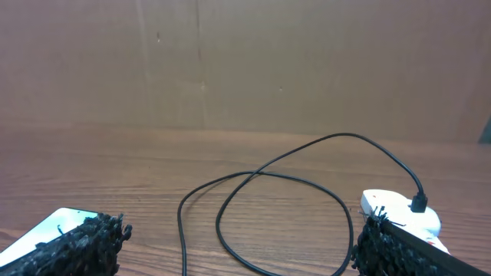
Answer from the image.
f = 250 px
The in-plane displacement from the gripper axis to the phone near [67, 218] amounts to 0.253 metres to the left and 0.181 metres down.
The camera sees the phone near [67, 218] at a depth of 0.352 metres.
